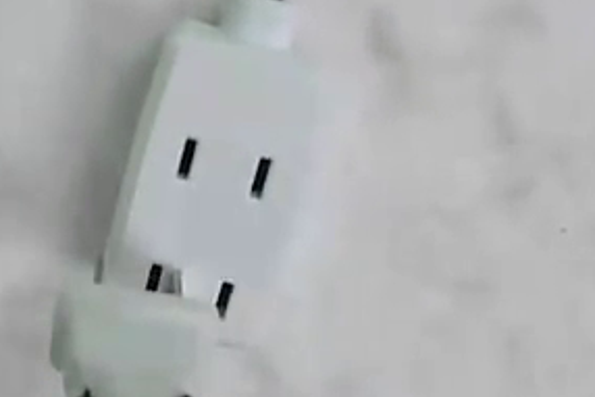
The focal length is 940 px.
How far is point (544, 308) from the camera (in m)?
0.172
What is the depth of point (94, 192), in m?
0.167
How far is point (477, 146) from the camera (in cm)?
16.1
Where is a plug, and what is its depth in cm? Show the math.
Position in the image: (217, 181)
Endpoints: (138, 125), (311, 178)
Span in the image = sqrt((311 - 138)^2 + (178 - 125)^2) = 181 px
Real span: about 3.2 cm
Depth = focal length * real span / span in the image = 940 * 3.2 / 181 = 16.6 cm
